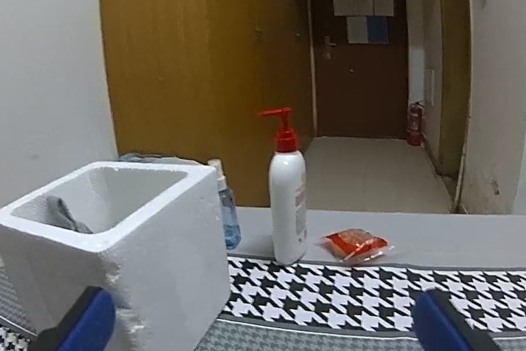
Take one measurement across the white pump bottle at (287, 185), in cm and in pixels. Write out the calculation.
Physical size ≈ 4.9 cm
Endpoints: (268, 187), (306, 184)
Apparent size = √((306 − 268)² + (187 − 184)²) = 38 px
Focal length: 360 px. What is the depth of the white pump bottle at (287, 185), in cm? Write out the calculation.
Distance from the camera = focal length × physical size / apparent size = 360 × 4.9 / 38 = 46.4 cm
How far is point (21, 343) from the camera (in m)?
0.33
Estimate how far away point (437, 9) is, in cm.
243.1
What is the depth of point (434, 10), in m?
2.55
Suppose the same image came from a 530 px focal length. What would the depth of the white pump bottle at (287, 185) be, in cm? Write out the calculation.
Distance from the camera = focal length × physical size / apparent size = 530 × 4.9 / 38 = 68.3 cm
